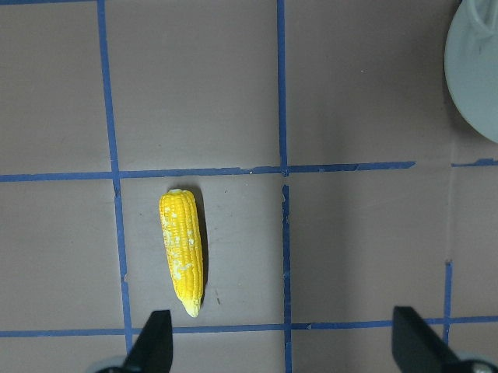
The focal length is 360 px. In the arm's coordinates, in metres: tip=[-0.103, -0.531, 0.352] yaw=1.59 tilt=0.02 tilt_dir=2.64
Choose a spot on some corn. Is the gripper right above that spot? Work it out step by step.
Corn: at (177, 203)
Where the gripper would land: (259, 203)
Gap right in the image ≈ -0.109 m
Gap up in the image ≈ 0.008 m
Image right, in the arm's axes = (cos(yaw), sin(yaw)) = (cos(1.59), sin(1.59)) = (-0.019, 1.000)
Image up, in the arm's axes = (-sin(yaw), cos(yaw)) = (-1.000, -0.019)
Move = gap right × image right + gap up × image up = -0.109 × (-0.019, 1.000) + 0.008 × (-1.000, -0.019) = (-0.006, -0.109) m
Target = tip + move = (-0.103, -0.531) + (-0.006, -0.109) = (-0.109, -0.640) m
Length of the move = √((-0.006)² + (-0.109)²) = 0.109 m
Lined up (within 0.02 m)? 0.109 ≥ 0.02, so no
